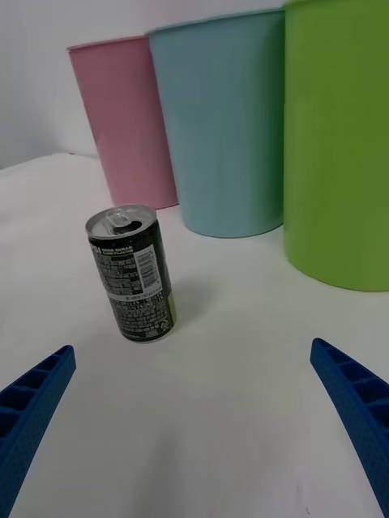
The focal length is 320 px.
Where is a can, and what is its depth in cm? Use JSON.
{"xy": [129, 252], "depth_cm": 21.8}
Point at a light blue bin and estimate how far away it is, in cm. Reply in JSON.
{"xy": [222, 99], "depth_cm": 30.1}
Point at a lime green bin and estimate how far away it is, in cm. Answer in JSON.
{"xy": [336, 173], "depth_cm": 24.3}
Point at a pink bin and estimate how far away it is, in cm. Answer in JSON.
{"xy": [119, 91], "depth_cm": 39.0}
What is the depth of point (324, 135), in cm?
23.5
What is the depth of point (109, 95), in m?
0.40
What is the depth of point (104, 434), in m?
0.21
